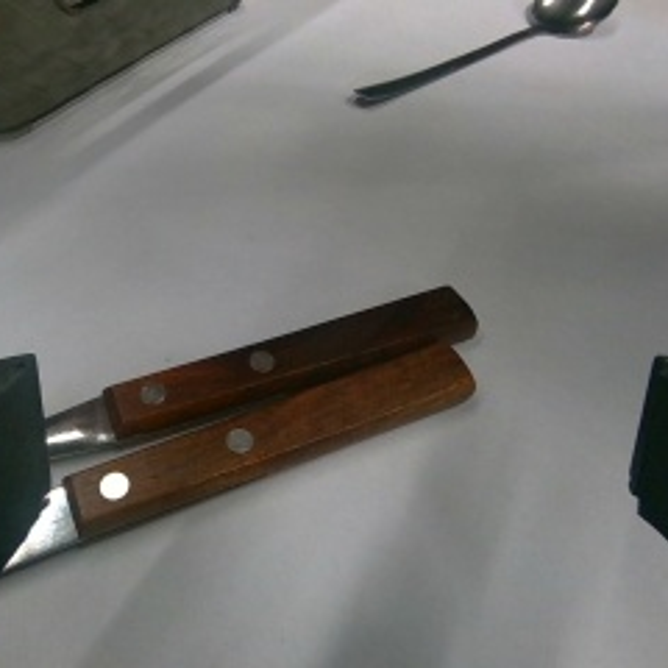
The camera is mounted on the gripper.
Q1. Suppose the blade seen at (51,535) is centered in the frame; which way should the camera turn to center the wooden handle seen at (179,471) instead, right or left? Answer in JSON.
A1. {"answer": "right"}

Q2. If the arm must approach the wooden handle seen at (179,471) from the side without crossing over the blade seen at (51,535) in the image, should it come from the left or right? Answer in JSON.
A2. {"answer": "right"}

